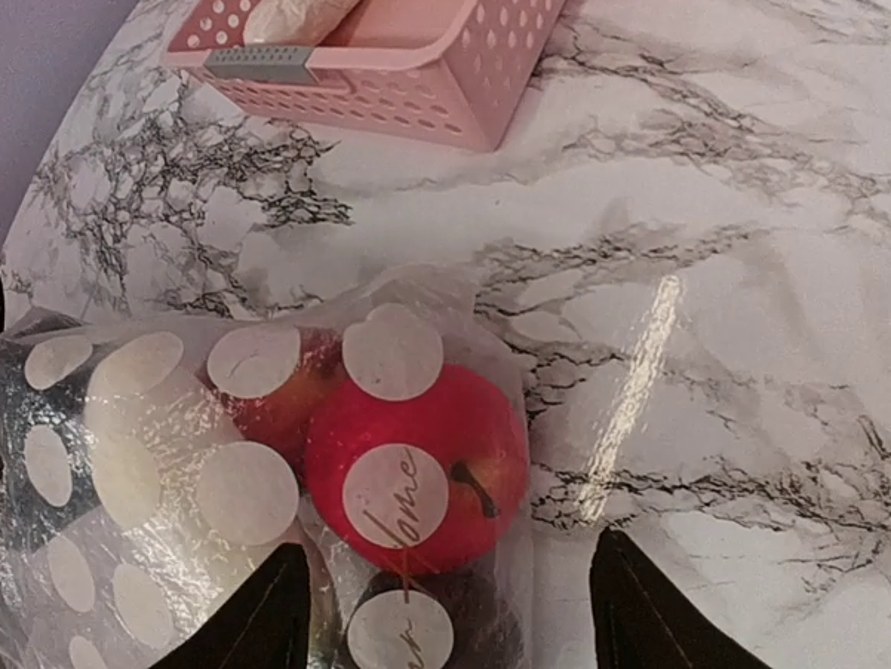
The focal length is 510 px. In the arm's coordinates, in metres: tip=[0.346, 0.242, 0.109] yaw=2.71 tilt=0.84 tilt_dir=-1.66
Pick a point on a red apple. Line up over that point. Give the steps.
Red apple: pixel (417, 479)
Where the gripper would land: (541, 520)
Offset right in the picture ≈ -0.019 m
Offset up in the picture ≈ 0.018 m
Picture right, in the arm's axes = (cos(yaw), sin(yaw)) = (cos(2.71), sin(2.71)) = (-0.908, 0.418)
Picture up, in the arm's axes = (-sin(yaw), cos(yaw)) = (-0.418, -0.908)
Move = offset right × picture right + offset up × picture up = -0.019 × (-0.908, 0.418) + 0.018 × (-0.418, -0.908) = (0.010, -0.024) m
Target = tip + move = (0.346, 0.242) + (0.010, -0.024) = (0.356, 0.218) m
Length of the move = √(0.010² + (-0.024)²) = 0.026 m
Lined up to begin with (within 0.02 m)? 0.026 ≥ 0.02, so no
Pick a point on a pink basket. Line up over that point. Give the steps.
Pink basket: pixel (433, 57)
Where the gripper would land: (541, 520)
Offset right in the picture ≈ -0.009 m
Offset up in the picture ≈ 0.156 m
Picture right, in the arm's axes = (cos(yaw), sin(yaw)) = (cos(2.71), sin(2.71)) = (-0.908, 0.418)
Picture up, in the arm's axes = (-sin(yaw), cos(yaw)) = (-0.418, -0.908)
Move = offset right × picture right + offset up × picture up = -0.009 × (-0.908, 0.418) + 0.156 × (-0.418, -0.908) = (-0.057, -0.145) m
Target = tip + move = (0.346, 0.242) + (-0.057, -0.145) = (0.289, 0.097) m
Length of the move = √((-0.057)² + (-0.145)²) = 0.156 m
Lined up to begin with (within 0.02 m)? 0.156 ≥ 0.02, so no
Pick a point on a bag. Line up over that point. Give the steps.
Bag: pixel (157, 453)
Where the gripper would land: (541, 520)
Offset right in the picture ≈ -0.094 m
Offset up in the picture ≈ 0.023 m
Picture right, in the arm's axes = (cos(yaw), sin(yaw)) = (cos(2.71), sin(2.71)) = (-0.908, 0.418)
Picture up, in the arm's axes = (-sin(yaw), cos(yaw)) = (-0.418, -0.908)
Move = offset right × picture right + offset up × picture up = -0.094 × (-0.908, 0.418) + 0.023 × (-0.418, -0.908) = (0.076, -0.060) m
Target = tip + move = (0.346, 0.242) + (0.076, -0.060) = (0.422, 0.182) m
Length of the move = √(0.076² + (-0.060)²) = 0.097 m
Lined up to begin with (within 0.02 m)? 0.097 ≥ 0.02, so no
